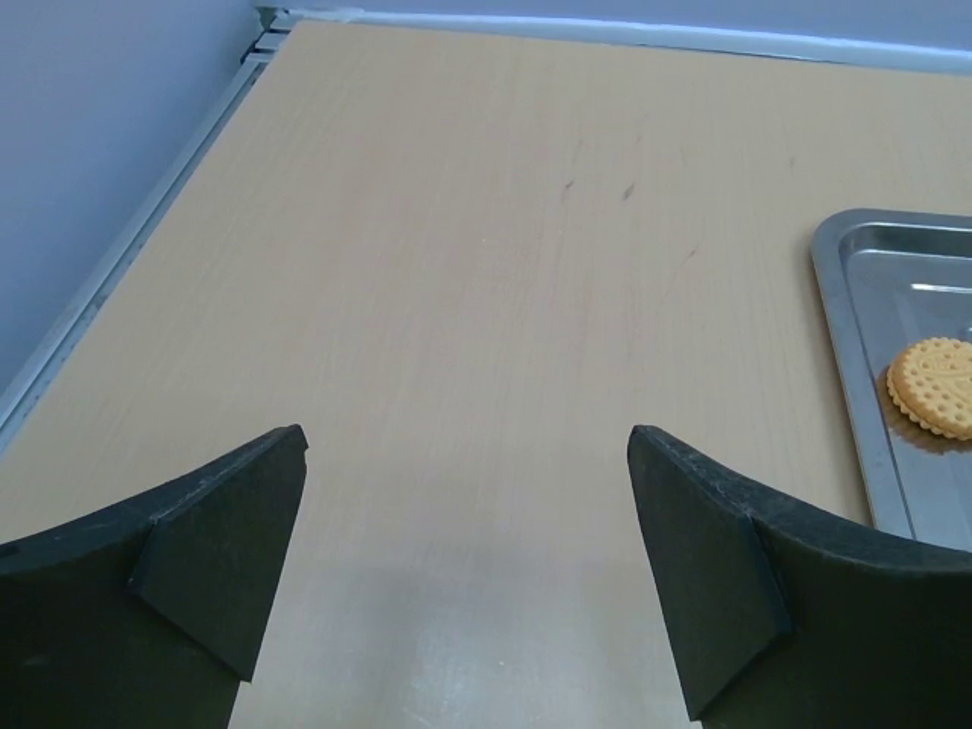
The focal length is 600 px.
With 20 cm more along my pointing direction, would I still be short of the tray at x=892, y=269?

No.

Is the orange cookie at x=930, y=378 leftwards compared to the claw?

No.

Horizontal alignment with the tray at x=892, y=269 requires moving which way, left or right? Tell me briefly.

Right for the tray at x=892, y=269.

